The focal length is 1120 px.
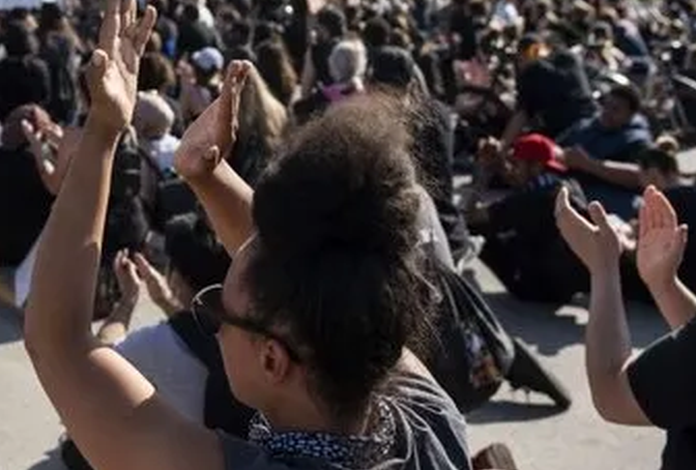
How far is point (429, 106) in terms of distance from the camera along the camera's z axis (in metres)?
4.63

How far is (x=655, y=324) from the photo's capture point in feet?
24.8

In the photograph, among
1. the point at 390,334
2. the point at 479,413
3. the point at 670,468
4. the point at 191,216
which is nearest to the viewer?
the point at 390,334

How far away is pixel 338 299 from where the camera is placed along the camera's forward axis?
5.60 feet

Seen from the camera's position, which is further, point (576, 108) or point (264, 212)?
point (576, 108)

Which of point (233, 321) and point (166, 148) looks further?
point (166, 148)

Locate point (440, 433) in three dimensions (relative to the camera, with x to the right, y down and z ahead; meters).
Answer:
(0.16, 0.35, 2.04)

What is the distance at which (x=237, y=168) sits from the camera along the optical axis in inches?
233

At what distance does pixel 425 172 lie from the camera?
2.64 m

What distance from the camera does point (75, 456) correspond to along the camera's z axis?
5.03 meters

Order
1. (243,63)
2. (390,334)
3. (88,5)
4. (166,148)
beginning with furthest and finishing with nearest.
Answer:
(88,5) > (166,148) > (243,63) > (390,334)

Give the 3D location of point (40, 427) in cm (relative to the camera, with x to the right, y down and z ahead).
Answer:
(-157, 99, 565)

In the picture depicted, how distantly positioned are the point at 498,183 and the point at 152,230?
2.90 m

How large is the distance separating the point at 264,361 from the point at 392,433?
277mm

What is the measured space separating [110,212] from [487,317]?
8.73 ft

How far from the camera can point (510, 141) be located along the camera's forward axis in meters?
9.56

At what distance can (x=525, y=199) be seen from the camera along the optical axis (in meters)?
7.64

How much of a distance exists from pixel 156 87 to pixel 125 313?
2.44 m

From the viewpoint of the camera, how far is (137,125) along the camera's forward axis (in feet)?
22.0

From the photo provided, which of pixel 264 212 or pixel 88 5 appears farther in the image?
pixel 88 5

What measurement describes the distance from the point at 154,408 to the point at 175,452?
0.08 m

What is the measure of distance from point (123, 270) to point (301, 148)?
8.17 ft

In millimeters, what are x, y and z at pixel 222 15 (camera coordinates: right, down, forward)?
(-2059, -3605, 18314)
